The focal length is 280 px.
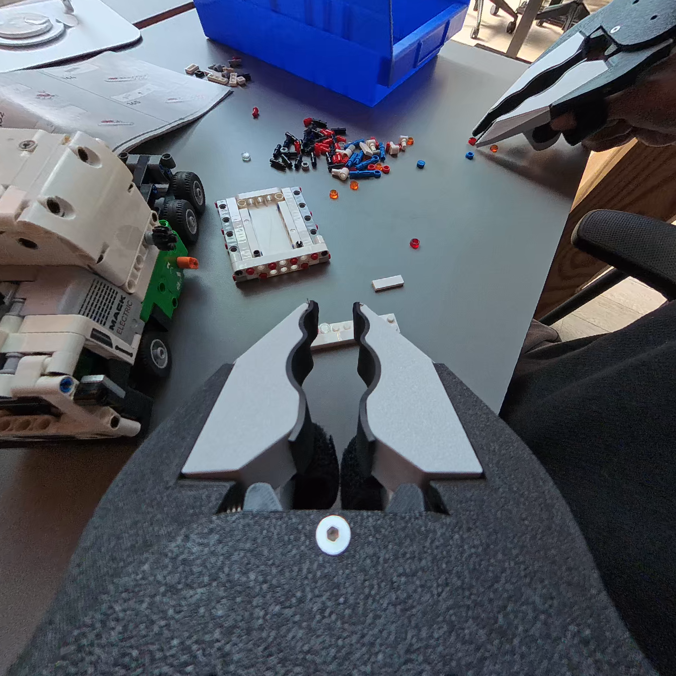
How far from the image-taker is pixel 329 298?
0.698 ft

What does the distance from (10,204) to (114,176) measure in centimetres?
4.3

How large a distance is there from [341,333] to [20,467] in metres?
0.19

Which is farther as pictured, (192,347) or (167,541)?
(192,347)

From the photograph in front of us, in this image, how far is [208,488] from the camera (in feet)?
0.20

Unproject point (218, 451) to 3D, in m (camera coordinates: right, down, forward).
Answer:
(-0.029, 0.027, 0.068)

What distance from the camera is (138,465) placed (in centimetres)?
6.5

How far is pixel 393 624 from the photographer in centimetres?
4.0

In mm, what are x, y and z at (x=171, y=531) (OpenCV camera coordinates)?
(-31, 36, 54)

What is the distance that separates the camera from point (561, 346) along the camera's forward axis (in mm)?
316

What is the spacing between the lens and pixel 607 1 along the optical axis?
265.2 centimetres

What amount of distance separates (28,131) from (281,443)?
0.576 ft

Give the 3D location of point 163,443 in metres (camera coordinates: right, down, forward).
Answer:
(-0.043, 0.026, 0.069)

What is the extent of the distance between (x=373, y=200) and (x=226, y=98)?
222mm

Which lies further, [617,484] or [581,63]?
[581,63]

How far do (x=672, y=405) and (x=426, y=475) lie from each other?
0.560ft

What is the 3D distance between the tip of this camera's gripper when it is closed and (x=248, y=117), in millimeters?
292

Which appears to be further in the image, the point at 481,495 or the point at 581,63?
the point at 581,63

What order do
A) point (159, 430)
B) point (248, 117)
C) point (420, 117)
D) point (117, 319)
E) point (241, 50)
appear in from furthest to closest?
point (241, 50)
point (420, 117)
point (248, 117)
point (117, 319)
point (159, 430)

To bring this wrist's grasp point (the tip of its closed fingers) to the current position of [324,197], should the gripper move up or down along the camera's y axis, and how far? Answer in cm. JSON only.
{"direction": "up", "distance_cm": 11.4}

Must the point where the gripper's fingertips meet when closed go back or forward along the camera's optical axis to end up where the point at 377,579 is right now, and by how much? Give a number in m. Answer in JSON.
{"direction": "back", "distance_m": 0.108}

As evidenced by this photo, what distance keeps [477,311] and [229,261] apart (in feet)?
0.64

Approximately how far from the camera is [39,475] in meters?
0.15

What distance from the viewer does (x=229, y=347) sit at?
19.1 centimetres

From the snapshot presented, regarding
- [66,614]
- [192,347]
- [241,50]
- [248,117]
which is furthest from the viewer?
[241,50]

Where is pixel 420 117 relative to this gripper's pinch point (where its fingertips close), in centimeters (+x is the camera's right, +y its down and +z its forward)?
(9.6, -24.2, 17.6)

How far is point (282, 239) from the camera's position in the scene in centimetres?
23.1
